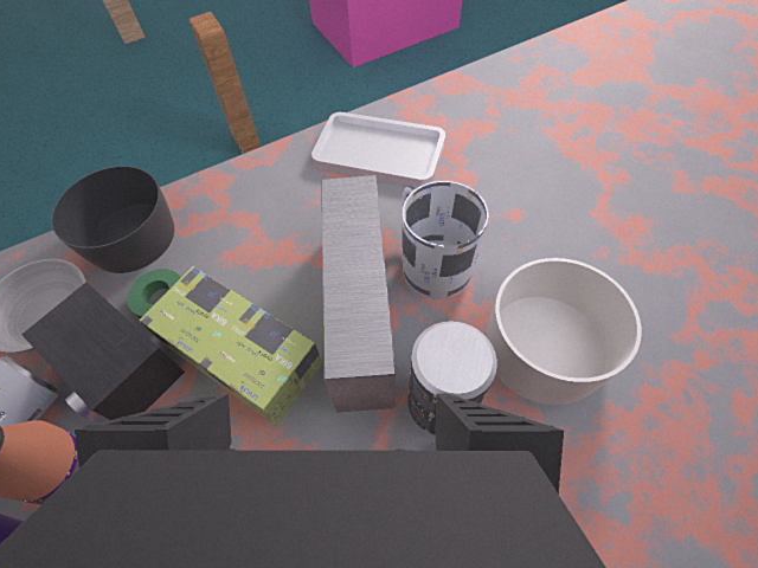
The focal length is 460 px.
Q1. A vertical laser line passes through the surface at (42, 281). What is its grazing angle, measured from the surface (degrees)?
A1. 44 deg

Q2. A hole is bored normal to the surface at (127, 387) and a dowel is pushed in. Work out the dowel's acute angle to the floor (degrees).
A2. 1 deg

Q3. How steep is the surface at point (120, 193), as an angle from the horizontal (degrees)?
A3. 82 deg

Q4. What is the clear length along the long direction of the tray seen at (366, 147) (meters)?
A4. 0.155 metres

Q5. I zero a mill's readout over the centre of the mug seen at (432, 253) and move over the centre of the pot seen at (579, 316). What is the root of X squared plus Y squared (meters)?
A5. 0.146 metres

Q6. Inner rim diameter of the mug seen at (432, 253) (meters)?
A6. 0.081 metres

